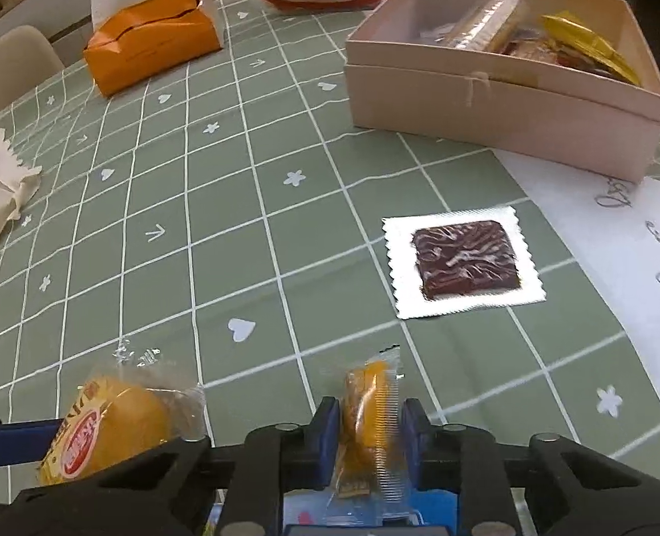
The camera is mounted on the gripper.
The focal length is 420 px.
the point at 11,385 camera depth (m): 0.22
range to the point at 612,502 (m): 0.05
depth at the point at 447,442 (m): 0.09
the point at 402,455 distance from lens (m): 0.11
the point at 550,310 depth value (m): 0.18
the point at 307,70 distance from lens (m): 0.35
the point at 587,0 z distance from camera (m): 0.27
